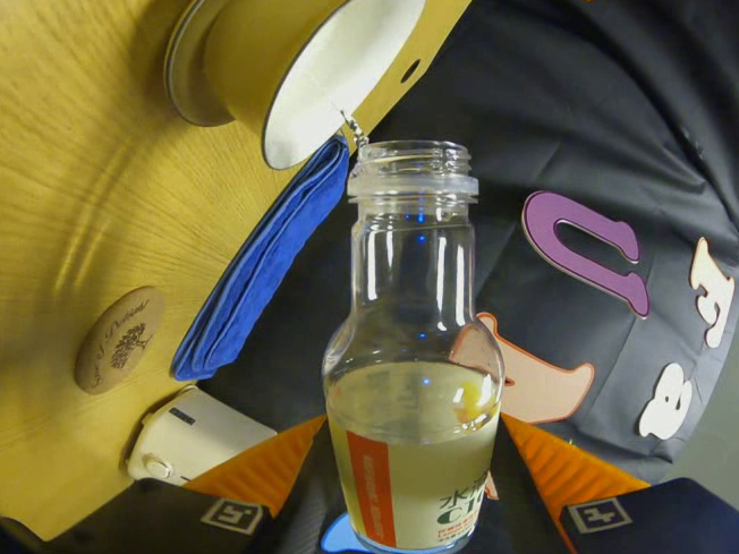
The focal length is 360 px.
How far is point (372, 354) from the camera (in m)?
0.098
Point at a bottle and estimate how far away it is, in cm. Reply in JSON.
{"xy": [410, 399], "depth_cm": 9.3}
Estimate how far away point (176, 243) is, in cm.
22.3
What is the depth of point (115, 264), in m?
0.158
